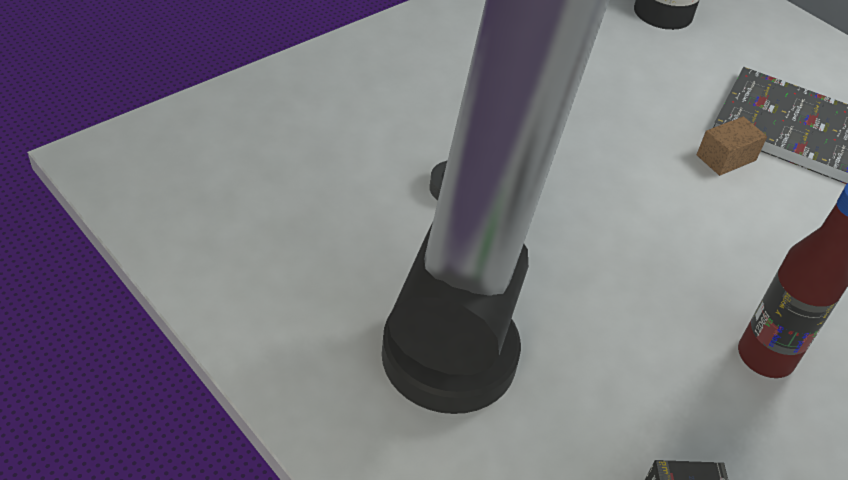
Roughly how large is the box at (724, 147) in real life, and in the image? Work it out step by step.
Physical size ≈ 7.9 cm
Edges: (700, 158), (762, 132)
Size in the image = √((762 - 700)² + (158 - 132)²) = 67 px
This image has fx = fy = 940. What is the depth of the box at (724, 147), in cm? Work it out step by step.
Distance from the camera = focal length × physical size / size in the image = 940 × 7.9 / 67 = 110.8 cm
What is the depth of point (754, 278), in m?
1.040
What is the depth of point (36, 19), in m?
2.438
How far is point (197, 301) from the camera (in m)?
0.953
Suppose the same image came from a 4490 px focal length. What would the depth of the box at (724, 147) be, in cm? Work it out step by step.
Distance from the camera = focal length × physical size / size in the image = 4490 × 7.9 / 67 = 529.4 cm
